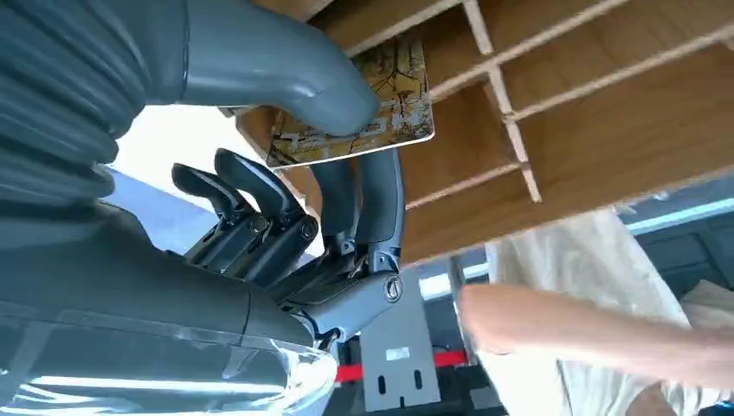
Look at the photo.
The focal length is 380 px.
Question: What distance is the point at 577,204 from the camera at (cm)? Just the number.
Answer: 18.3

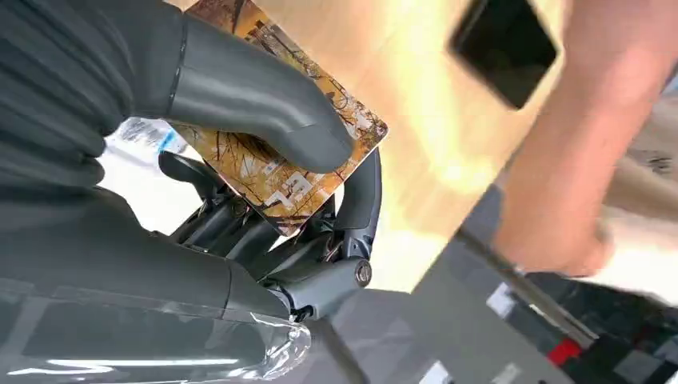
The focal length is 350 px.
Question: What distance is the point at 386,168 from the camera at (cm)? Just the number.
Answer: 37.4

